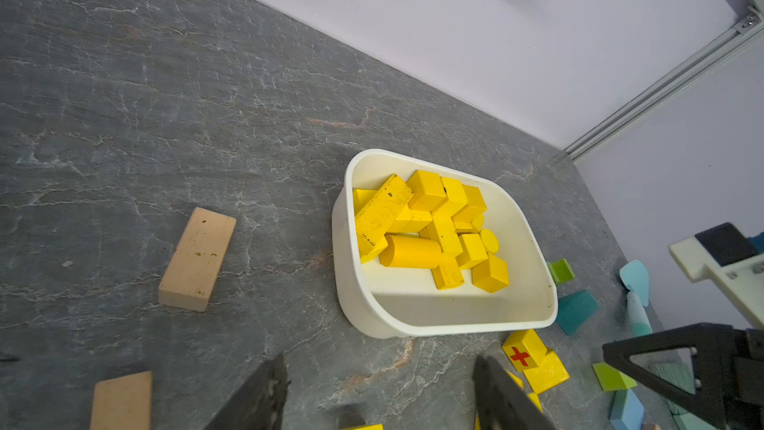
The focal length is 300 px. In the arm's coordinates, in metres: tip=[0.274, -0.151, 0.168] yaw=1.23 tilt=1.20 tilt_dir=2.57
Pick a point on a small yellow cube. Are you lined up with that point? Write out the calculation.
Small yellow cube: at (472, 256)
Going straight down, the gripper lands at: (255, 421)
Gap right in the image ≈ 0.197 m
Gap up in the image ≈ 0.150 m
Image right, in the arm's axes = (cos(yaw), sin(yaw)) = (cos(1.23), sin(1.23)) = (0.334, 0.942)
Image up, in the arm's axes = (-sin(yaw), cos(yaw)) = (-0.942, 0.334)
Move = gap right × image right + gap up × image up = 0.197 × (0.334, 0.942) + 0.150 × (-0.942, 0.334) = (-0.076, 0.236) m
Target = tip + move = (0.274, -0.151) + (-0.076, 0.236) = (0.198, 0.085) m
Length of the move = √((-0.076)² + 0.236²) = 0.248 m
Lined up (within 0.02 m)? 0.248 ≥ 0.02, so no
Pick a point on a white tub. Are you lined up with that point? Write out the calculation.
White tub: at (376, 306)
Going straight down, the gripper lands at: (255, 421)
Gap right in the image ≈ 0.052 m
Gap up in the image ≈ 0.059 m
Image right, in the arm's axes = (cos(yaw), sin(yaw)) = (cos(1.23), sin(1.23)) = (0.334, 0.942)
Image up, in the arm's axes = (-sin(yaw), cos(yaw)) = (-0.942, 0.334)
Move = gap right × image right + gap up × image up = 0.052 × (0.334, 0.942) + 0.059 × (-0.942, 0.334) = (-0.038, 0.069) m
Target = tip + move = (0.274, -0.151) + (-0.038, 0.069) = (0.236, -0.082) m
Length of the move = √((-0.038)² + 0.069²) = 0.079 m
Lined up (within 0.02 m)? 0.079 ≥ 0.02, so no
